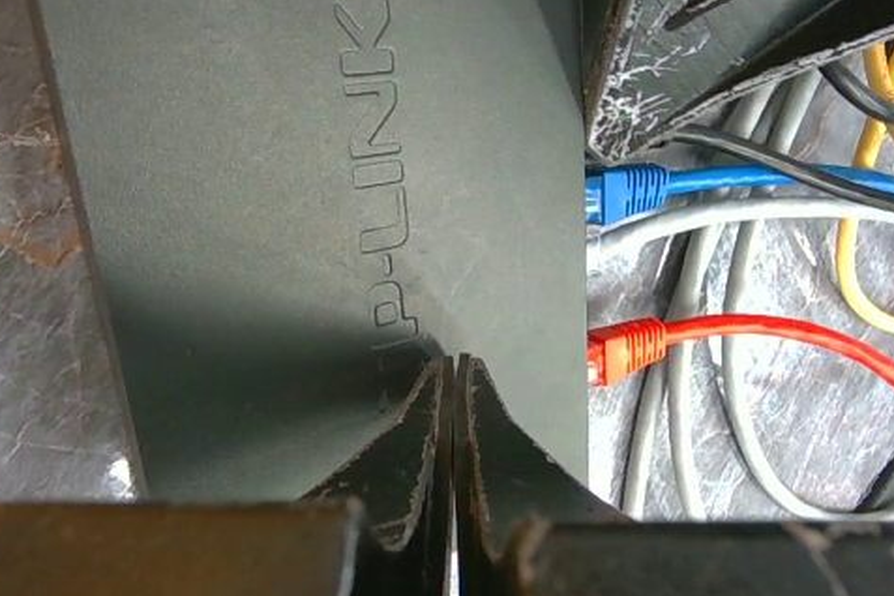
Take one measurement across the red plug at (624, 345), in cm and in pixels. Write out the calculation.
True size ≈ 1.3 cm
Edge pixels: (620, 325), (631, 373)
Size in pixels = sqrt((631 - 620)^2 + (373 - 325)^2) = 49 px
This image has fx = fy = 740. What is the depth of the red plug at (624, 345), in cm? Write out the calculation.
Depth = focal length * true size / size in pixels = 740 * 1.3 / 49 = 19.6 cm
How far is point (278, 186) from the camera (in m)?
0.131
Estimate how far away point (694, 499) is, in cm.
24.4
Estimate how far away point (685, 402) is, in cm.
23.0
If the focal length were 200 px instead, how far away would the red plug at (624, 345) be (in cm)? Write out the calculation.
Depth = focal length * true size / size in pixels = 200 * 1.3 / 49 = 5.3 cm
